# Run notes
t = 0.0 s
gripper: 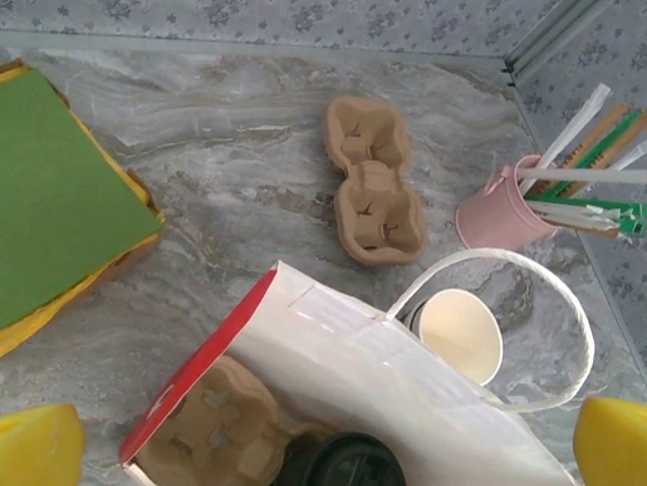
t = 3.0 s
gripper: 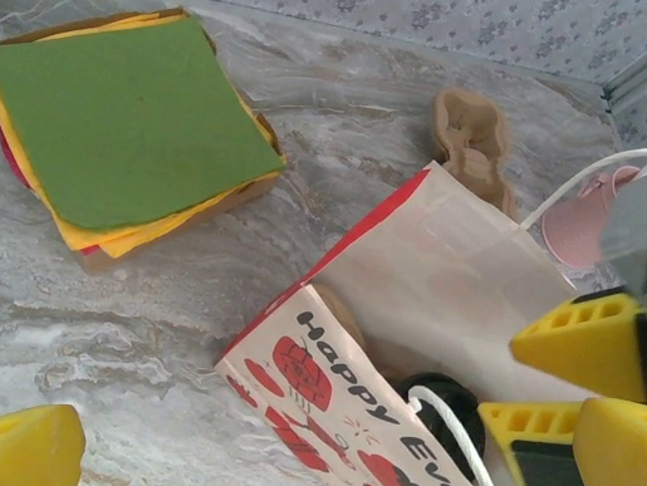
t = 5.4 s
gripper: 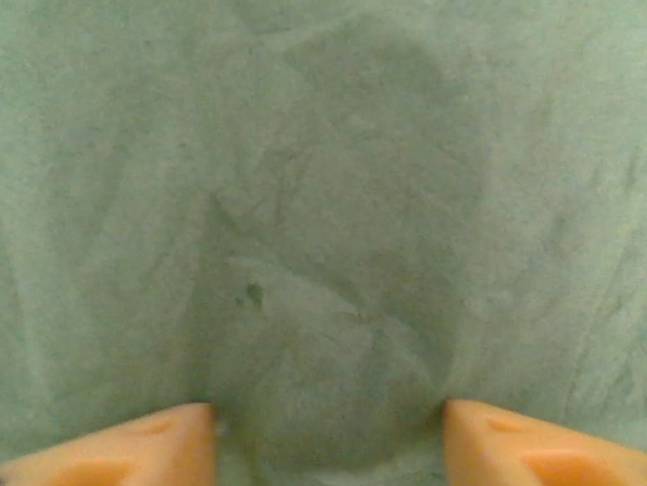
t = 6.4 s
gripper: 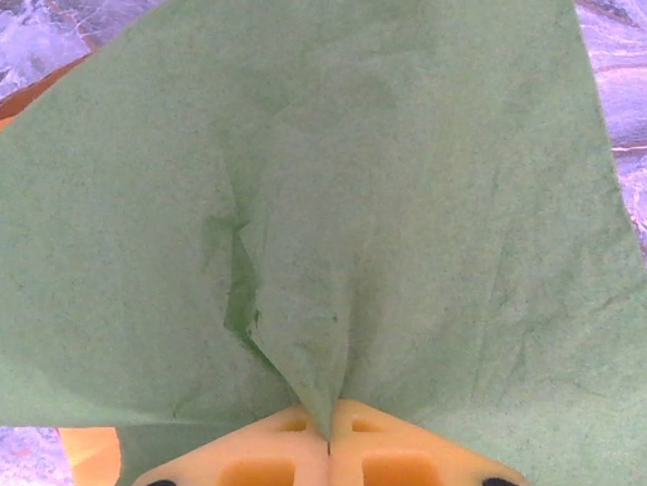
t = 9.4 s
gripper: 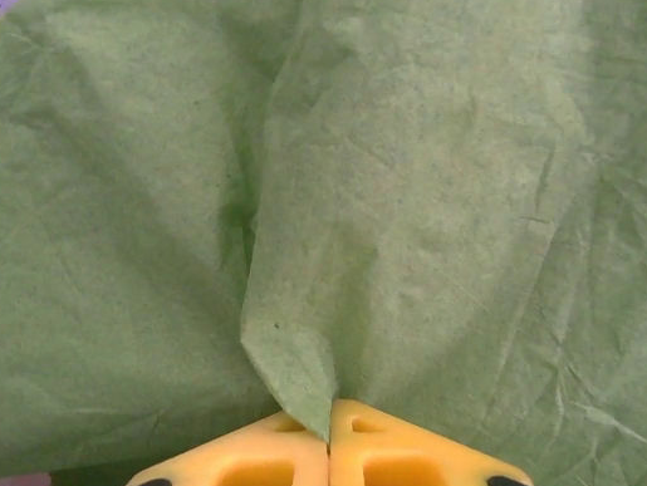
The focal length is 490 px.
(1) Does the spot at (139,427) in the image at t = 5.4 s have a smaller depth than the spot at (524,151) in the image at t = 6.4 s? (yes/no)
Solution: yes
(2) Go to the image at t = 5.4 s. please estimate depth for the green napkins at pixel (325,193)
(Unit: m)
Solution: 0.072m
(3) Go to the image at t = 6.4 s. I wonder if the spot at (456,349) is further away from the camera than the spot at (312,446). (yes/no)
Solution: yes
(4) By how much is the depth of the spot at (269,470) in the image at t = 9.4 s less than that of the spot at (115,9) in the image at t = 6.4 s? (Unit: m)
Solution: 0.178m
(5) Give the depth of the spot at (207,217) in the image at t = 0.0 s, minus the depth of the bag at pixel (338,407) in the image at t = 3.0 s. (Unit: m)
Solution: 0.258m
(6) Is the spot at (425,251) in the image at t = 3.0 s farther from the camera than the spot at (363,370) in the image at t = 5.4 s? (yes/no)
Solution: yes
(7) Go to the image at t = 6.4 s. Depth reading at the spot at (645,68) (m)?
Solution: 0.267m
